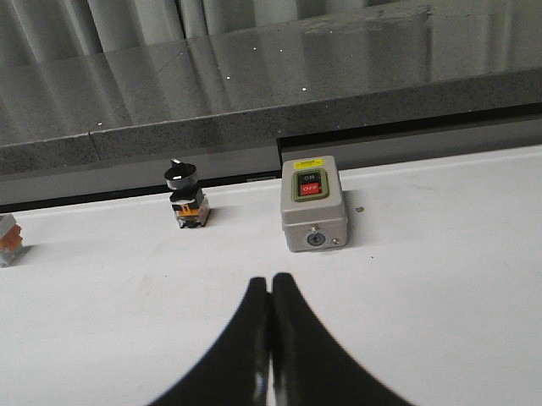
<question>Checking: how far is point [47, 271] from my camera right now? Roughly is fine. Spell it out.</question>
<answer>forty-four centimetres</answer>
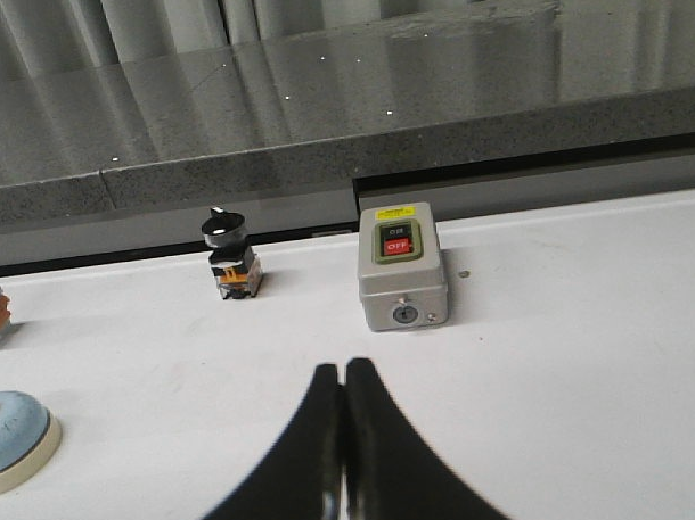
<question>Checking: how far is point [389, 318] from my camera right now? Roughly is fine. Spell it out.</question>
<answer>thirty-nine centimetres</answer>
